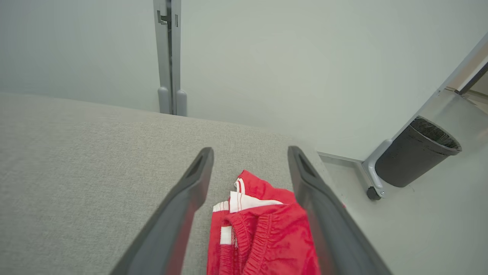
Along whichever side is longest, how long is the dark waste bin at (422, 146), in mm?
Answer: Approximately 377mm
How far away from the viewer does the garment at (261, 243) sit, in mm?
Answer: Approximately 220mm
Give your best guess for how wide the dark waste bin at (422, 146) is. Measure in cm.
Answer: Approximately 21.2cm
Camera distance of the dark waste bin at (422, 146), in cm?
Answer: Approximately 79.3cm
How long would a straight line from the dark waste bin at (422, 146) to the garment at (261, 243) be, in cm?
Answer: Approximately 96.0cm
